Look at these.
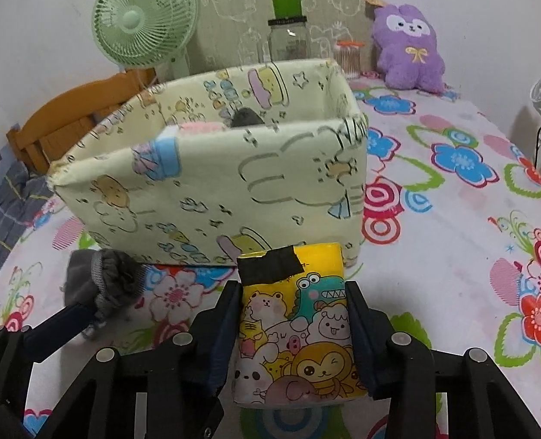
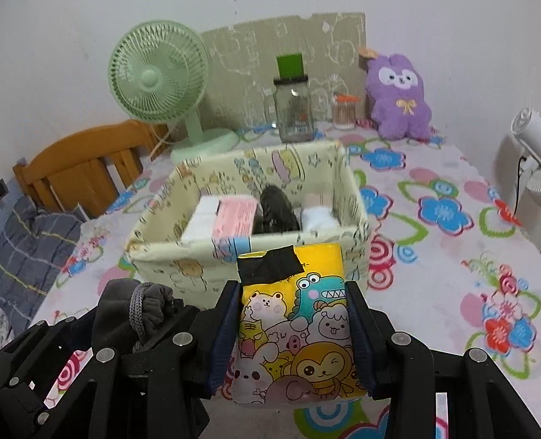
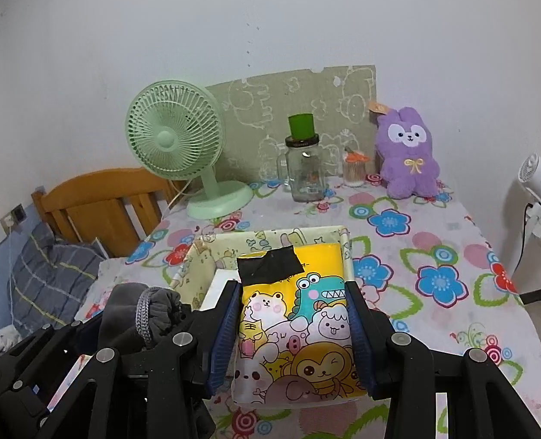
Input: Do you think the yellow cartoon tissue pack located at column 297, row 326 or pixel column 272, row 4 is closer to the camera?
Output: The yellow cartoon tissue pack located at column 297, row 326
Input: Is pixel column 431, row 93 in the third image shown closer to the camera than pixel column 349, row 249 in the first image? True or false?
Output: False
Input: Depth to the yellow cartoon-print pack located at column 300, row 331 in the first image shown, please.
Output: 9.7 centimetres
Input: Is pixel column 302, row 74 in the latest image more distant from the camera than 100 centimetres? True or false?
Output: False
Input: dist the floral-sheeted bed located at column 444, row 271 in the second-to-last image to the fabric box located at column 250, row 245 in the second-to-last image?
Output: 20.6 centimetres
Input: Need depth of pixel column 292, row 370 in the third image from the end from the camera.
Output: 8.8 centimetres
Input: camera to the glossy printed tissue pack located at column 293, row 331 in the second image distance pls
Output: 9.8 centimetres
